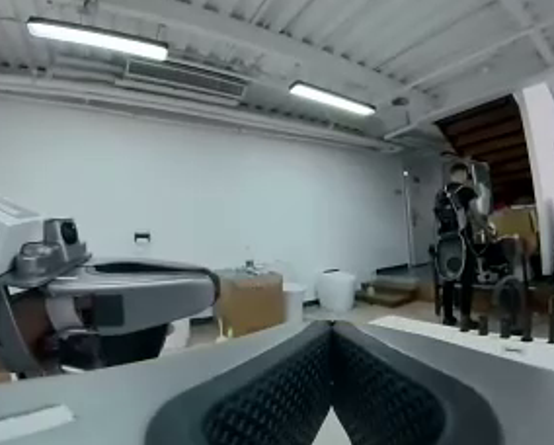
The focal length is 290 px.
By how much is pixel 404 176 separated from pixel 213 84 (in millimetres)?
3802

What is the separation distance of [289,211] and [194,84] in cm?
207.1

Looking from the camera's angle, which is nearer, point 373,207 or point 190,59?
point 190,59

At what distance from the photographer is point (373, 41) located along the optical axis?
2340 mm

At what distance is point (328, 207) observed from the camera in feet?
14.447

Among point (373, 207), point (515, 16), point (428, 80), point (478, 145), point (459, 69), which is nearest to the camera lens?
point (515, 16)

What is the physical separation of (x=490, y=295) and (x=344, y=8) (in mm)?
3204

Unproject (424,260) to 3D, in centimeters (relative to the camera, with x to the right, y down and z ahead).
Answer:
(274.1, 79.2, 518.9)

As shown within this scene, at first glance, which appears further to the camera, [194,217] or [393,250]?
[393,250]

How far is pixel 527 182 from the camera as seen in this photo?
346.5 centimetres

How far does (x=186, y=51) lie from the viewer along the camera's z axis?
8.542 ft

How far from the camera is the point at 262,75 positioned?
9.767 feet

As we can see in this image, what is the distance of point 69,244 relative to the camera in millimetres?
218

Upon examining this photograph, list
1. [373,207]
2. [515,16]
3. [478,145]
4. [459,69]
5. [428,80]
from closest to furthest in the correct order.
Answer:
[515,16] → [459,69] → [428,80] → [478,145] → [373,207]

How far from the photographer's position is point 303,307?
4131mm

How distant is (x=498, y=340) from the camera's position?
1.005 meters

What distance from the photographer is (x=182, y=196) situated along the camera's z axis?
352.5cm

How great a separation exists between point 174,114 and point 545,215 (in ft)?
14.773

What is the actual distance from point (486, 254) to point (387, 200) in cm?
224.1

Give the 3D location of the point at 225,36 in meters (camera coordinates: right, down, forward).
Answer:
(-0.470, -1.476, 2.121)

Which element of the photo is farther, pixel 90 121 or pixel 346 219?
pixel 346 219

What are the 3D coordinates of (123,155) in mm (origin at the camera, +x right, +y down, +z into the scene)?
(-1773, -716, 3250)

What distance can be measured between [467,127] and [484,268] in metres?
2.068
